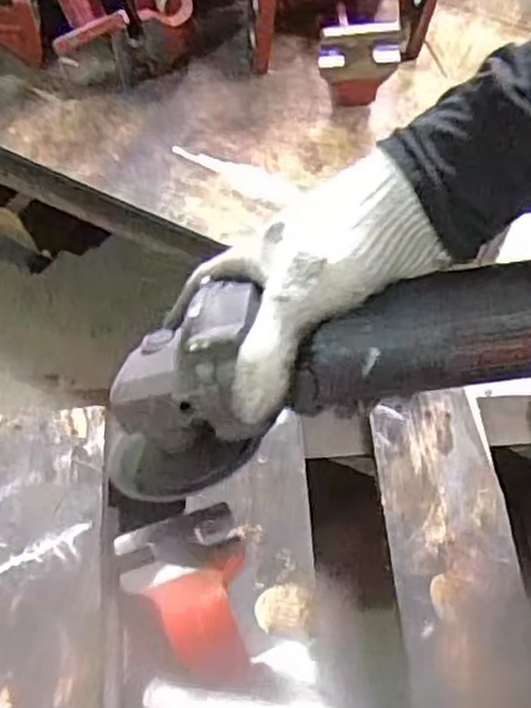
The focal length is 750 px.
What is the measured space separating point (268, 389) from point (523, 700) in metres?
0.32

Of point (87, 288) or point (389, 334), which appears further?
point (87, 288)

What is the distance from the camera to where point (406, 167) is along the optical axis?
334mm

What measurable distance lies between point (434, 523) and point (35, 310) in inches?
19.64

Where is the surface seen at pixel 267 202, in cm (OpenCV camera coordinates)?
(0.3, -13.3, 69.5)

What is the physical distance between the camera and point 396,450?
0.61 meters

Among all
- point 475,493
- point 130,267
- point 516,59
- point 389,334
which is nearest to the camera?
point 516,59

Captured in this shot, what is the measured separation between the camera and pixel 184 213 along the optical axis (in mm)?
687

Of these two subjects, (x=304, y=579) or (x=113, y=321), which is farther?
(x=113, y=321)

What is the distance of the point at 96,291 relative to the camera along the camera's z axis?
0.85 meters

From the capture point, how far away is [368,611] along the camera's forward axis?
21.67 inches

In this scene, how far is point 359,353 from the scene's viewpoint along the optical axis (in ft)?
1.19

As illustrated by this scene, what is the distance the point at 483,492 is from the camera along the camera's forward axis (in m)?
0.60

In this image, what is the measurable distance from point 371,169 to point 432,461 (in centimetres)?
32.9

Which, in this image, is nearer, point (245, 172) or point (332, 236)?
point (332, 236)

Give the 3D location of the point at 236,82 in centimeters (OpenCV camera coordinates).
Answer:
(-2.6, -26.2, 77.5)

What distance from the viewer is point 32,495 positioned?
604 mm

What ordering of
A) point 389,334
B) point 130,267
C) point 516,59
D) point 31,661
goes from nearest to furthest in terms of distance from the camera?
point 516,59
point 389,334
point 31,661
point 130,267

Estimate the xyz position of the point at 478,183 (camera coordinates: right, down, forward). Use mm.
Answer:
(95, -73, 336)

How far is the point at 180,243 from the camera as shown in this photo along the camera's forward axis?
2.269 ft

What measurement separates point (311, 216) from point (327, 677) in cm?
32.6

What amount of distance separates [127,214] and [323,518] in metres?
0.33

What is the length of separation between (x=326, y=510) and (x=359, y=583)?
0.07 m
